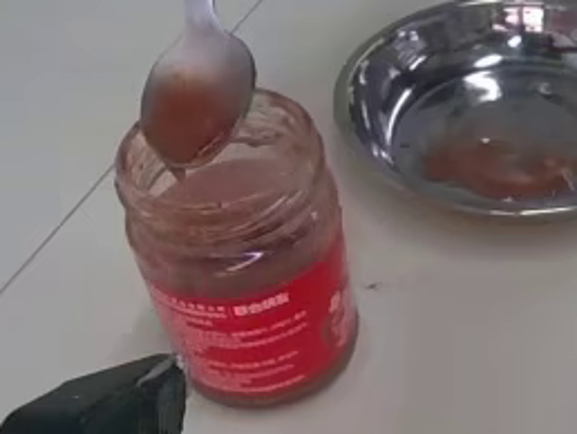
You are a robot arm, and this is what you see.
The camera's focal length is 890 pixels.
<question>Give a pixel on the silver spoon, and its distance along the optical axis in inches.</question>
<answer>(195, 23), 9 inches</answer>
